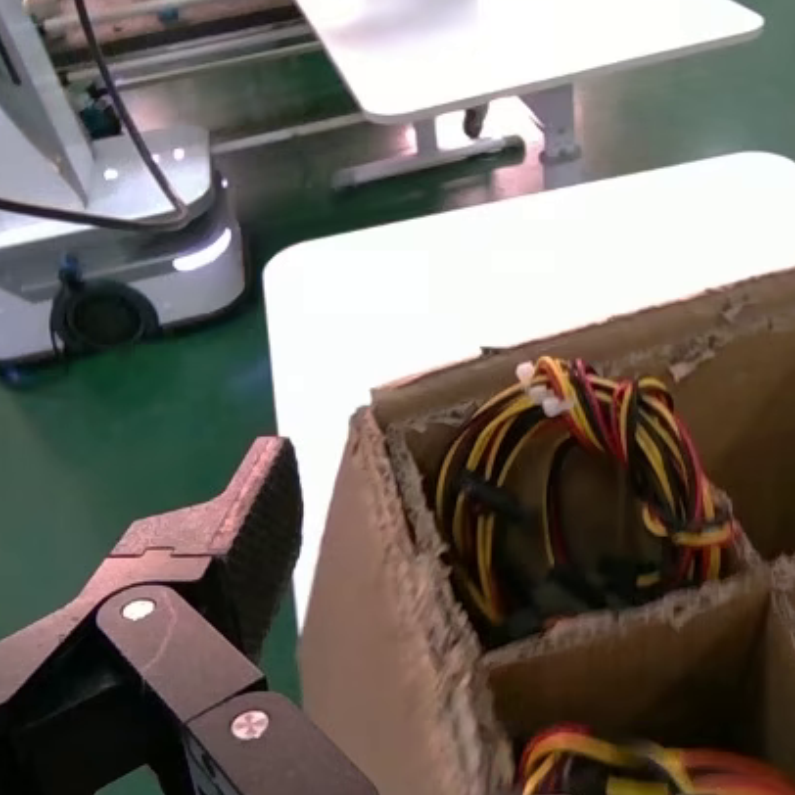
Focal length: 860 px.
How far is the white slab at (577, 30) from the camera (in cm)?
131.9
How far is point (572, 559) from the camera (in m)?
0.312
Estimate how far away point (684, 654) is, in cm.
24.3
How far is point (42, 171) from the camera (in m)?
1.634
